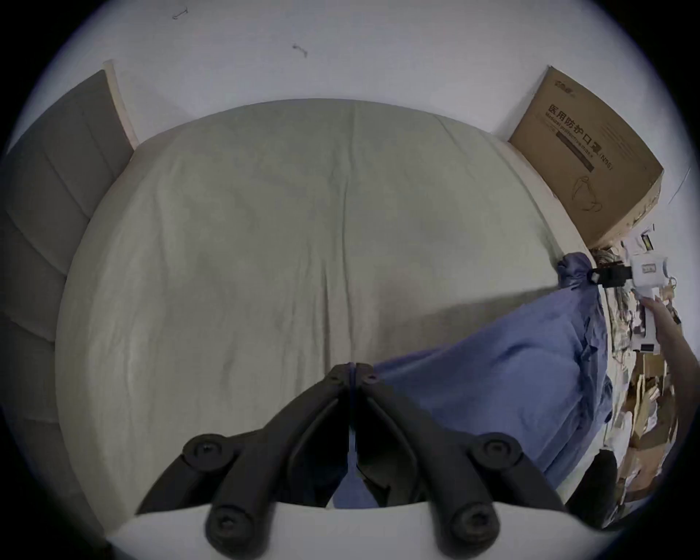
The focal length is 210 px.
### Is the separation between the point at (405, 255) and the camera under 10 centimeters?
Nope

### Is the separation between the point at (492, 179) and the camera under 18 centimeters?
Nope

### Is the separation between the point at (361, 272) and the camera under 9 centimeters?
Nope

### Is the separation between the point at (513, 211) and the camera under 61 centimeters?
Yep

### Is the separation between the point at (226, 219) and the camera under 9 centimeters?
Nope

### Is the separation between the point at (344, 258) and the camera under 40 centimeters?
Yep

